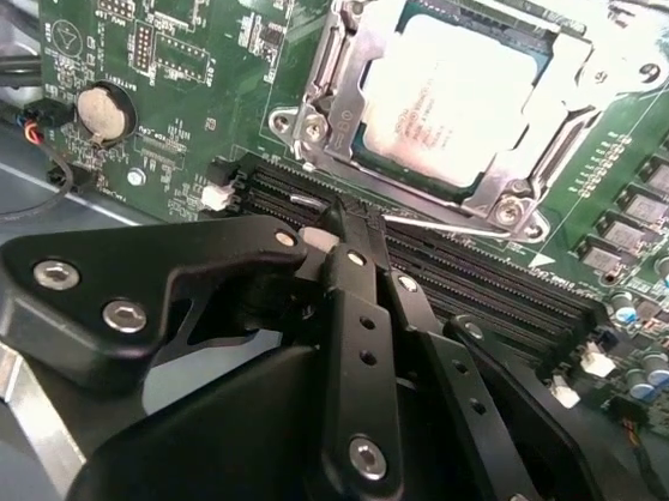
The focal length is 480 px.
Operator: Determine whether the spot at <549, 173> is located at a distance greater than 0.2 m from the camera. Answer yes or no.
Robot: no
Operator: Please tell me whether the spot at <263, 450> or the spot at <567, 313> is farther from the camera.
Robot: spot at <567, 313>
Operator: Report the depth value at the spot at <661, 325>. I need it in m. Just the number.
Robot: 0.17
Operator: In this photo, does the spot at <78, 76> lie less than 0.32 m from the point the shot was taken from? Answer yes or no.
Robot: yes
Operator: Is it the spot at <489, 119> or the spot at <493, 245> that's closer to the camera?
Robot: spot at <489, 119>
